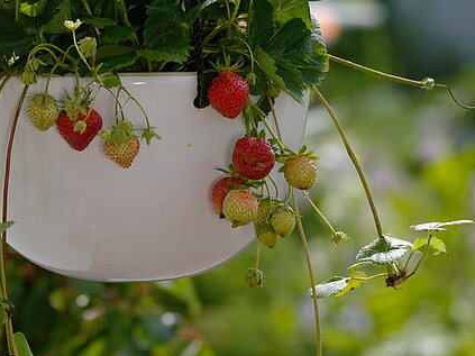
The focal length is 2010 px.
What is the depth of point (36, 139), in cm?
138.8
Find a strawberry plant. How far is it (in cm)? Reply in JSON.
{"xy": [84, 34], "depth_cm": 137.7}
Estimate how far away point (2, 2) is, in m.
1.389
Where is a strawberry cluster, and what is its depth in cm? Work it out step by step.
Position in the image: (256, 169)
Endpoints: (227, 69), (277, 242)
Size in pixels = √((277 − 227)² + (242 − 69)²) = 180 px
True size ≈ 12.4 cm
Distance from the camera = focal length × true size ÷ size in pixels = 2010 × 12.4 ÷ 180 = 138.5 cm
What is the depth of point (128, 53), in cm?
136.2
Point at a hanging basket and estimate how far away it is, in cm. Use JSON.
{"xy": [115, 198], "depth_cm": 138.5}
